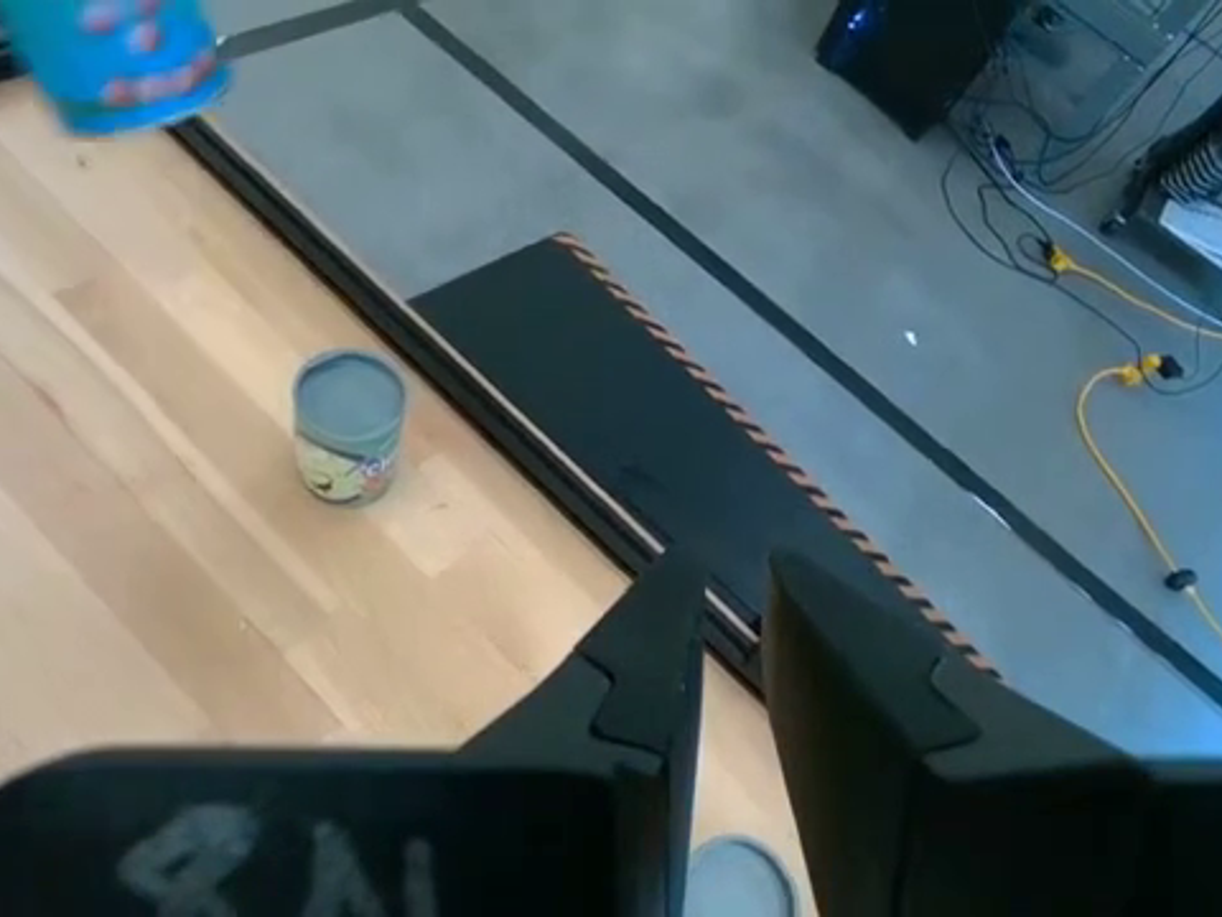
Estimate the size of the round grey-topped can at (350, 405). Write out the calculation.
Actual span ≈ 9.7 cm
Opposite edges: (350, 350), (350, 503)
Apparent span = 503 - 350 = 153 px
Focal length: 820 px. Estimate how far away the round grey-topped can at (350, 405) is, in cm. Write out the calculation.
Distance from the camera = focal length · actual span / apparent span = 820 · 9.7 / 153 = 52.0 cm
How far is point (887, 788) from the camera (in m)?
0.066
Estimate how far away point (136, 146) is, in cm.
61.6
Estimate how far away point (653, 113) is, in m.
2.265
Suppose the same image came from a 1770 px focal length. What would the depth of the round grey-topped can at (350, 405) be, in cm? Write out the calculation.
Distance from the camera = focal length · actual span / apparent span = 1770 · 9.7 / 153 = 112.2 cm
